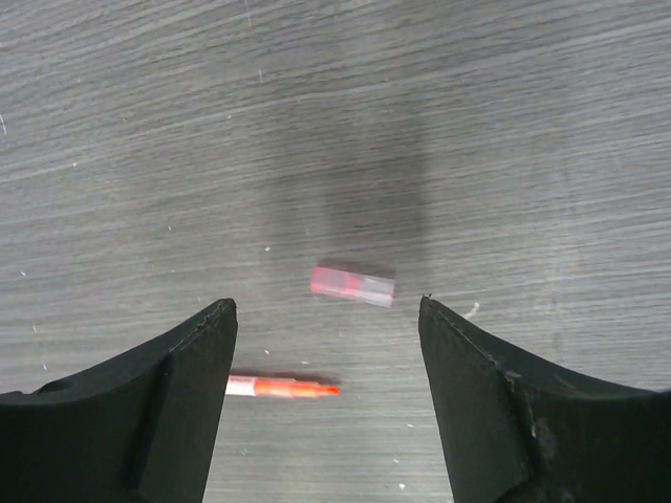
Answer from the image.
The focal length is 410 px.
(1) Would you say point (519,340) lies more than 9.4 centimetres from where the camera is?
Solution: yes
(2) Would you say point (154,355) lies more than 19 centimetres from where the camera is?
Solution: no
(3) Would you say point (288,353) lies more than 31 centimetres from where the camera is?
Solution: no
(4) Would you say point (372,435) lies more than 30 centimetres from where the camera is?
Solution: no
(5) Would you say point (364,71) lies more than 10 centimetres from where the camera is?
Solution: yes
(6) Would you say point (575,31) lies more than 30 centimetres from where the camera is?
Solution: no
